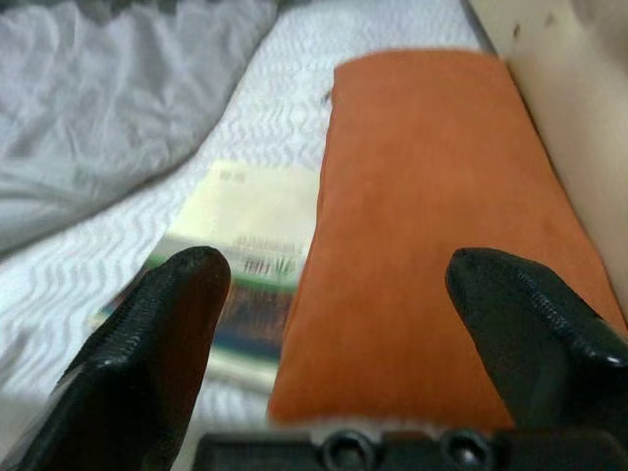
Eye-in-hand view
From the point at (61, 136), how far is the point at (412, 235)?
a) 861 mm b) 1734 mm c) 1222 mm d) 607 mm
d
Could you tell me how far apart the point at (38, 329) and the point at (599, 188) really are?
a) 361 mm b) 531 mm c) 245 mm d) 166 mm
b
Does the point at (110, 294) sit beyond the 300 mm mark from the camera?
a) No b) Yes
b
